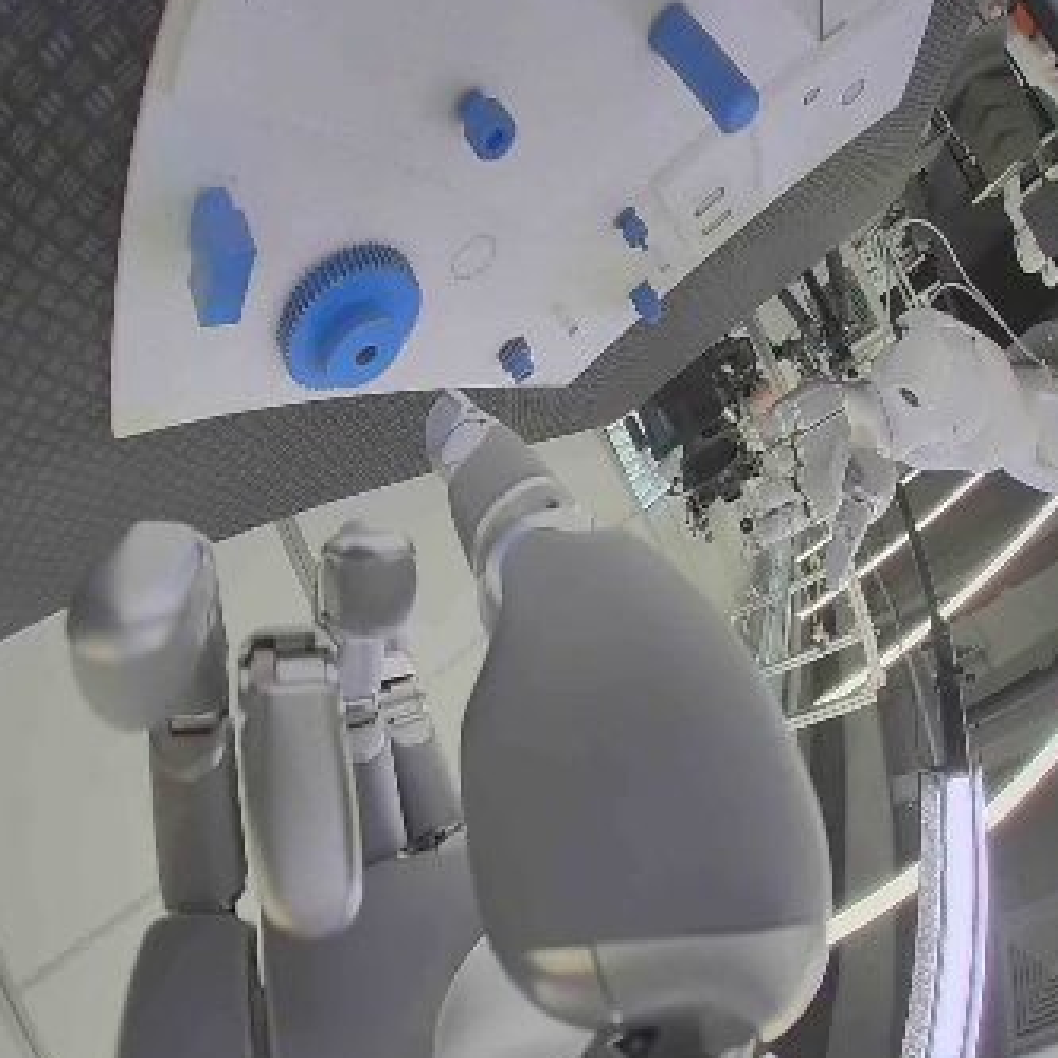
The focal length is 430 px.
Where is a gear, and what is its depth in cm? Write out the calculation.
Position in the image: (351, 316)
Endpoints: (291, 377), (406, 262)
Size in the image = sqrt((406 - 291)**2 + (377 - 262)**2) = 163 px
Real size ~ 5.8 cm
Depth = focal length * real size / size in the image = 430 * 5.8 / 163 = 15.3 cm
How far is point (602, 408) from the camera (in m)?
0.61
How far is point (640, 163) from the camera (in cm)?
16.2
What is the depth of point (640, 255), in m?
0.25
